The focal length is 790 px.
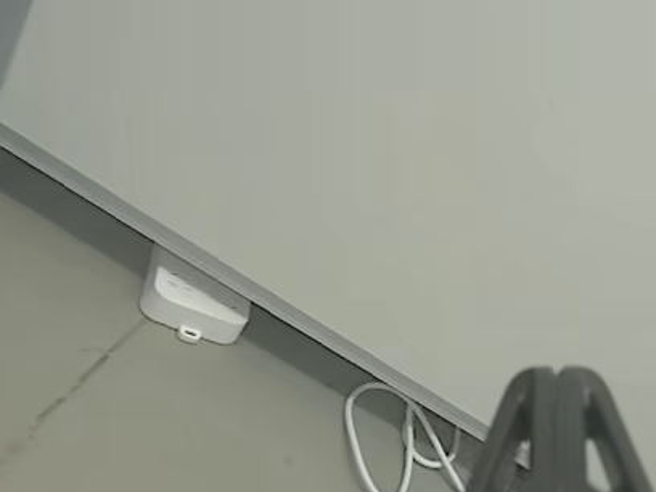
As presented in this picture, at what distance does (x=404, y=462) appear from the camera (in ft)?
2.70

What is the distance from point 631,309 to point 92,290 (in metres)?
0.50

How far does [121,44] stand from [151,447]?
330 millimetres

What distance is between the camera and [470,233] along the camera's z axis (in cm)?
70.5

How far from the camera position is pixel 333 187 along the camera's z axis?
72.7 centimetres

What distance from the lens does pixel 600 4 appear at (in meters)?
0.58

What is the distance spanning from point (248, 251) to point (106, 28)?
0.695 feet

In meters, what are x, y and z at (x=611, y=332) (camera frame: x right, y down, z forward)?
(0.262, 0.078, 0.704)

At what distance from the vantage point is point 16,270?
788 millimetres

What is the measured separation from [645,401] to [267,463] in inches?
14.40

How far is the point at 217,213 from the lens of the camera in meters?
0.77

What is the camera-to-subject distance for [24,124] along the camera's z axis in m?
0.79

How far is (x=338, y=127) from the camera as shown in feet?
2.29

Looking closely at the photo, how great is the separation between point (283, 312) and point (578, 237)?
29.5 centimetres

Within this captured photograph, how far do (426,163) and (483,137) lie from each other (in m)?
0.06

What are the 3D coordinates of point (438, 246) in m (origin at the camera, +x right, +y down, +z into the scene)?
(0.098, -0.001, 0.720)

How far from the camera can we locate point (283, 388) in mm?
827

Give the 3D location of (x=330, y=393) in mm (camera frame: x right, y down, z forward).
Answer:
(3, 154, 852)
